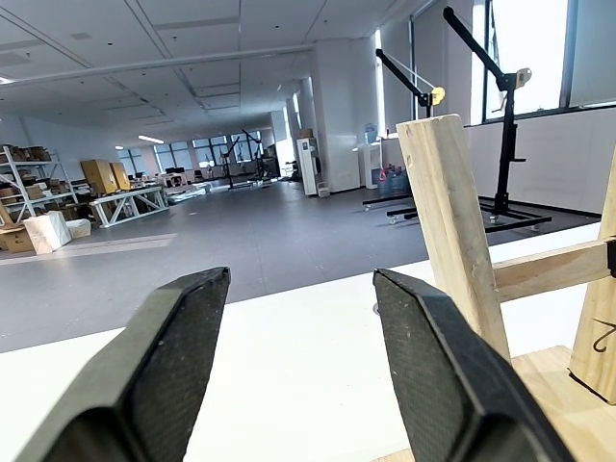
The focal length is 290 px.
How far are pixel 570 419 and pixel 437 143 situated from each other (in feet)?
0.710

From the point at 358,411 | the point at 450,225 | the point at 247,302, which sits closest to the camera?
the point at 450,225

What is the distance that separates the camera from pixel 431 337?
6.3cm

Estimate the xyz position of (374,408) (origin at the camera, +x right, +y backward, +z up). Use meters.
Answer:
(0.061, -0.267, -0.143)

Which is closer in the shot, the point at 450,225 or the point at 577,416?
the point at 450,225

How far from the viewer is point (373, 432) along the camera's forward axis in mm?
244

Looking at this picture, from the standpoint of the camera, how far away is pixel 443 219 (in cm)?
16.2

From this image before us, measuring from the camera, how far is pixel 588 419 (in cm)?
20.0

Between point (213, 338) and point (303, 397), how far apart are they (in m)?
0.238

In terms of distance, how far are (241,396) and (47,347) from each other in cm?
35.7

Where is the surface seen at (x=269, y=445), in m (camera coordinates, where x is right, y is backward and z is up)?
(-0.033, -0.249, -0.164)

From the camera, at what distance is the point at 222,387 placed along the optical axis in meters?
0.319

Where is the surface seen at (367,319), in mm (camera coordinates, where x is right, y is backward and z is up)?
(80, -397, -92)

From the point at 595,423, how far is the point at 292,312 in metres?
0.332

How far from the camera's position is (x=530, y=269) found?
188 mm

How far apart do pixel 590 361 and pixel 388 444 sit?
16.8 centimetres

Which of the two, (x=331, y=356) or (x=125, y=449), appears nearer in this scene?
(x=125, y=449)

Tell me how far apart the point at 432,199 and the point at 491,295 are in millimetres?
65

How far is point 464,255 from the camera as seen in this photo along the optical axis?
6.30 inches

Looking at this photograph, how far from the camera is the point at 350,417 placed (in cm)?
26.2

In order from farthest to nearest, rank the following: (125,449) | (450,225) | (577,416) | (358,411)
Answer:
(358,411) → (577,416) → (450,225) → (125,449)

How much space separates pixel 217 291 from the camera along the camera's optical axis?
0.088 metres

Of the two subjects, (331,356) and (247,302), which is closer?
(331,356)
